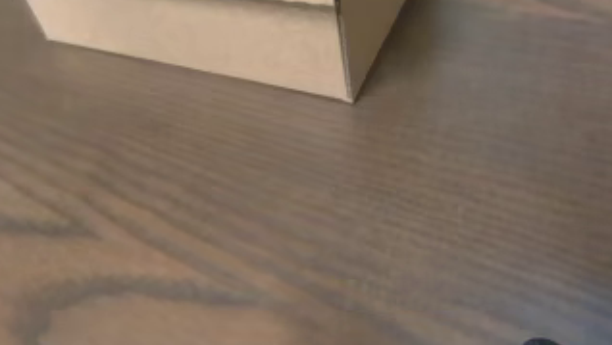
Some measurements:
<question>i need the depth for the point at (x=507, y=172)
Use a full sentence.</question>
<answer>The point at (x=507, y=172) sits 257 mm from the camera.</answer>
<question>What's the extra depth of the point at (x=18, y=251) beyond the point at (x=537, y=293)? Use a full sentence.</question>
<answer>The point at (x=18, y=251) sits deeper in the scene than the point at (x=537, y=293), by 38 mm.</answer>
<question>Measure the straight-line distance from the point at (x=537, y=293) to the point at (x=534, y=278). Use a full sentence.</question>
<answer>The actual distance between the point at (x=537, y=293) and the point at (x=534, y=278) is close to 6 mm.</answer>
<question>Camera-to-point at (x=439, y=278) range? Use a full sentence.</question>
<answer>The depth of the point at (x=439, y=278) is 234 mm.</answer>
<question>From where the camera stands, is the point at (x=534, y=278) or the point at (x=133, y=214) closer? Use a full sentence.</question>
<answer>For the point at (x=534, y=278) versus the point at (x=133, y=214), closer to the camera is the point at (x=534, y=278).</answer>
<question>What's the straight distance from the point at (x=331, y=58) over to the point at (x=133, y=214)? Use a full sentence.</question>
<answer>The distance separating the point at (x=331, y=58) and the point at (x=133, y=214) is roughly 109 mm.</answer>
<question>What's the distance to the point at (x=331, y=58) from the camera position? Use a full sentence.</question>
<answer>The range from the camera to the point at (x=331, y=58) is 267 mm.</answer>
